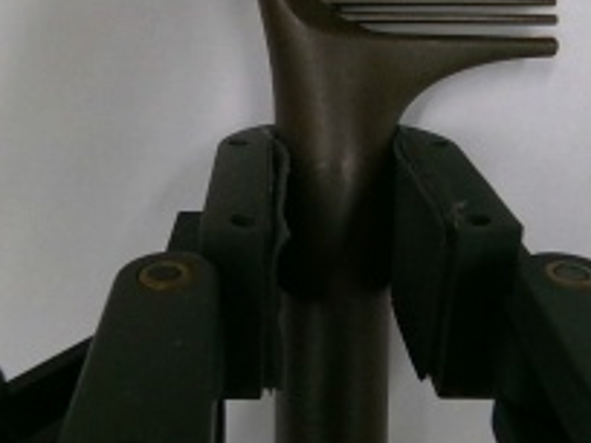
handle pixel:
[337, 166]
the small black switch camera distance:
not in the image
